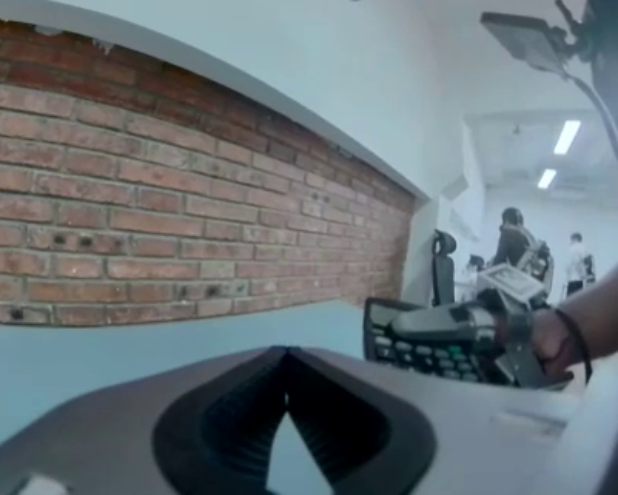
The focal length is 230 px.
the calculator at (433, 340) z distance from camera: 22.0 centimetres.
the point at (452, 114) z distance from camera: 150.9 centimetres.
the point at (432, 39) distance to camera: 150.9 centimetres.
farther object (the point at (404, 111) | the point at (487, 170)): The point at (487, 170).
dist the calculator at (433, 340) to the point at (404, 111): 125.4 centimetres.
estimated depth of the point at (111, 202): 40.4 centimetres.
